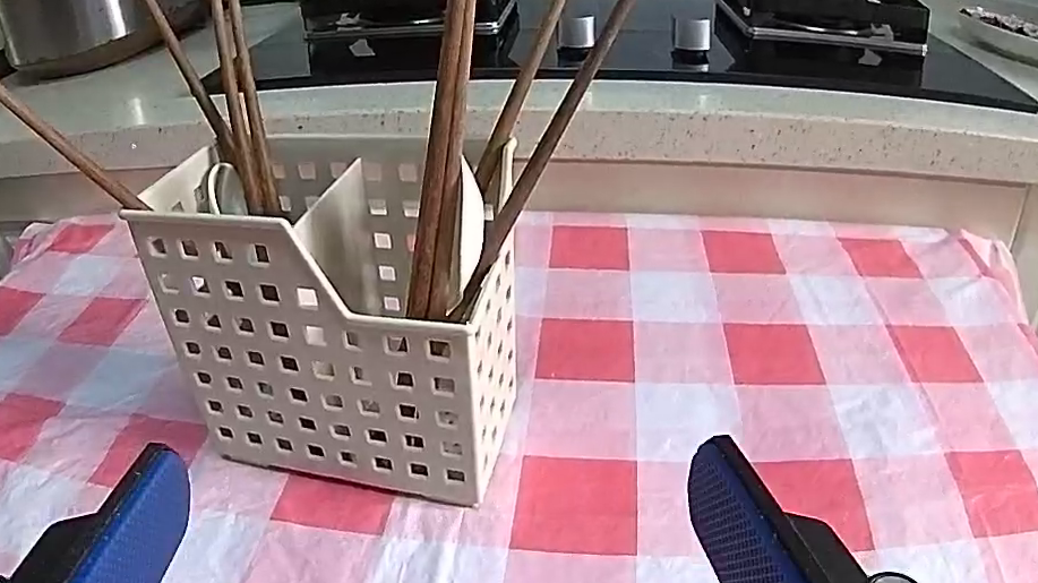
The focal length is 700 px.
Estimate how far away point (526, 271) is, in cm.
47.8
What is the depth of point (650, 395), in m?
0.360
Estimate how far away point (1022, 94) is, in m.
0.470
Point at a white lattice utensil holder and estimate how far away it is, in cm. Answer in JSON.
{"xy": [308, 366], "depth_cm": 28.4}
